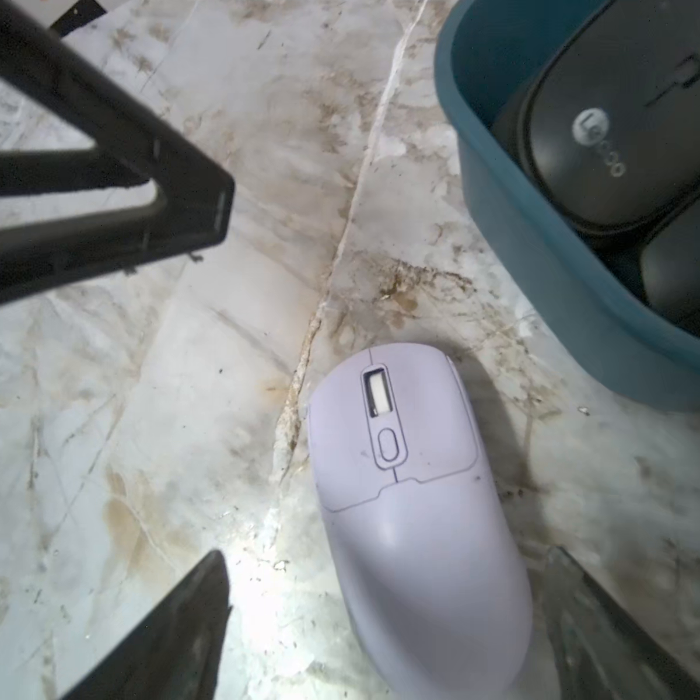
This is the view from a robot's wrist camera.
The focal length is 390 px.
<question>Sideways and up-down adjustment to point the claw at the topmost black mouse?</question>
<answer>right by 0.077 m / up by 0.102 m</answer>
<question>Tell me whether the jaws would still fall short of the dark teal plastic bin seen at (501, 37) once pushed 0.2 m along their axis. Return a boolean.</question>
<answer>false</answer>
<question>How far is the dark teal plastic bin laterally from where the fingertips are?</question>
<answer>right by 0.044 m</answer>
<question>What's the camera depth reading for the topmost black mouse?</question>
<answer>0.108 m</answer>
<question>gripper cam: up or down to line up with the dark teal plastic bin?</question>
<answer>up</answer>
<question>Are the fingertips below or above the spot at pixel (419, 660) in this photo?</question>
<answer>above</answer>
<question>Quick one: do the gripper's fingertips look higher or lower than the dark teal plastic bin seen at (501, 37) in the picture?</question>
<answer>lower</answer>
